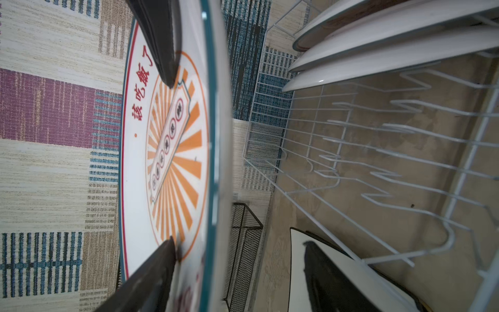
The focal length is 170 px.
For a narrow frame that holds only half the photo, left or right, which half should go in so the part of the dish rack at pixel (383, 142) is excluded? left
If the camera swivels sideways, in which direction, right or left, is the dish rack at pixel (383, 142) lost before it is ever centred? left
